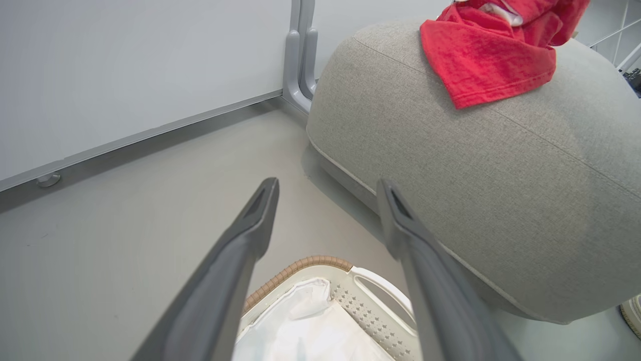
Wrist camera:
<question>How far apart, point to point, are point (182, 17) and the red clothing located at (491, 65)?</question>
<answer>About 46.5 centimeters apart.</answer>
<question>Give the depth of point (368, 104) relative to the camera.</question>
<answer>Looks like 36.7 centimeters.</answer>
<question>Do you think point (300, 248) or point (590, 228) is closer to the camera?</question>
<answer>It looks like point (590, 228) is nearer.</answer>
